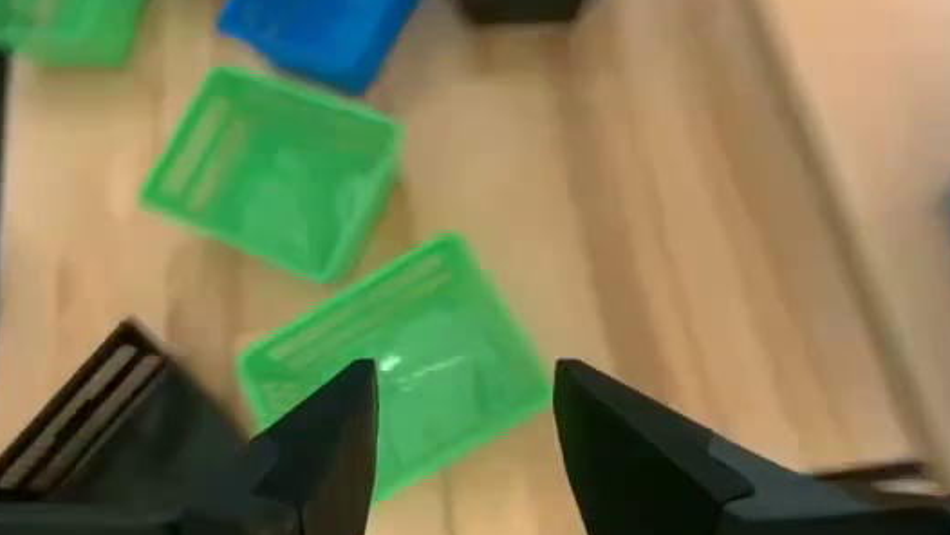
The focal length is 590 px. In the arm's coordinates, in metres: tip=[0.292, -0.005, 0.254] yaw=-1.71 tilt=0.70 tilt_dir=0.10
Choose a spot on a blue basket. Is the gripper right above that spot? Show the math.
Blue basket: pixel (320, 6)
Going straight down, the gripper lands at: (522, 447)
Gap right in the picture ~ -0.142 m
Gap up in the picture ~ 0.345 m
Picture right, in the arm's axes = (cos(yaw), sin(yaw)) = (cos(-1.71), sin(-1.71)) = (-0.139, -0.990)
Picture up, in the arm's axes = (-sin(yaw), cos(yaw)) = (0.990, -0.139)
Move = gap right * picture right + gap up * picture up = -0.142 * (-0.139, -0.990) + 0.345 * (0.990, -0.139) = (0.361, 0.093) m
Goal = tip + move = (0.292, -0.005) + (0.361, 0.093) = (0.653, 0.088) m
Distance to move = sqrt(0.361**2 + 0.093**2) = 0.373 m
Lined up (within 0.02 m)? 0.373 >= 0.02, so no
